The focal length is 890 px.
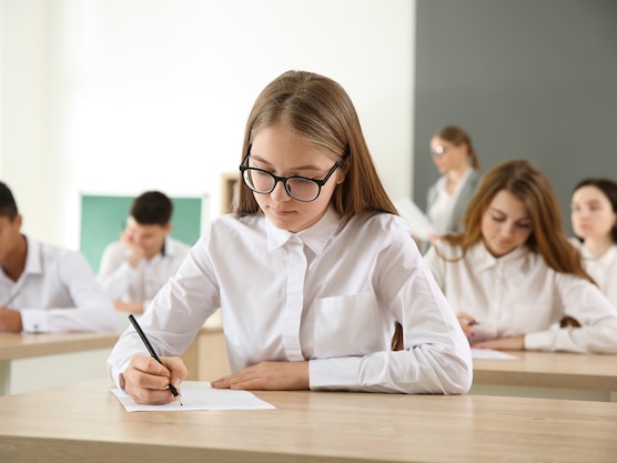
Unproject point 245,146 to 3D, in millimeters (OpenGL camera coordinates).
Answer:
(-126, 171, -1774)

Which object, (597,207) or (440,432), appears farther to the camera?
(597,207)

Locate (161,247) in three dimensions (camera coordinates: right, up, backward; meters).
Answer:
(-0.92, -0.10, -5.52)

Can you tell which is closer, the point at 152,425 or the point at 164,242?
the point at 152,425

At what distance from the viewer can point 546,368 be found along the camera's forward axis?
2.29 meters

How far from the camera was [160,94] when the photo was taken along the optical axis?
7.16 meters

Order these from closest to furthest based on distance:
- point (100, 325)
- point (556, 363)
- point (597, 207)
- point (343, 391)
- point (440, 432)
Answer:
1. point (440, 432)
2. point (343, 391)
3. point (556, 363)
4. point (100, 325)
5. point (597, 207)

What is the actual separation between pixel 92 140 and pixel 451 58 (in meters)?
2.99

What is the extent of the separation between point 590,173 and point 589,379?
4.28 m

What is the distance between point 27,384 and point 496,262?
1664mm

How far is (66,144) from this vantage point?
740cm

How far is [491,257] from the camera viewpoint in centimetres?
323

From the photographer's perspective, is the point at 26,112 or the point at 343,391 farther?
the point at 26,112

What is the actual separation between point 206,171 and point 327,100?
5.31 meters

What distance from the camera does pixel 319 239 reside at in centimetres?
186

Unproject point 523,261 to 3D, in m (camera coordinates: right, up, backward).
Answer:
(0.78, -0.11, -3.21)

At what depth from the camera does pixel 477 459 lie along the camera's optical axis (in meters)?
1.07

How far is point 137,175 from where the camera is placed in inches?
283

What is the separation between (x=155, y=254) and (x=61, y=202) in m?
2.22

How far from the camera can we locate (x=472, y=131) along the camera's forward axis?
6329 mm

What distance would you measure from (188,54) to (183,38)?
143mm

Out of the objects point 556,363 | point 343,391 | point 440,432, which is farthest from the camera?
point 556,363

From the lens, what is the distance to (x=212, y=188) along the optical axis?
698cm
